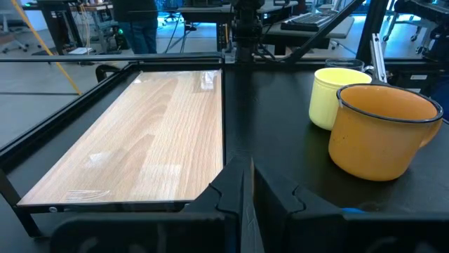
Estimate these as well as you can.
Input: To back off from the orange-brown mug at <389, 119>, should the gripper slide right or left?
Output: left
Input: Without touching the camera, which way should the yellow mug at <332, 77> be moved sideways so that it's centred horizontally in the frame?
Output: left
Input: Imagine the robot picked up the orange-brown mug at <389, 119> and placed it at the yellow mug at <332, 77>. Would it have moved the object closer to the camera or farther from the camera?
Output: farther
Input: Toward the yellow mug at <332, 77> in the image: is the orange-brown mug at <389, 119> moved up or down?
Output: up
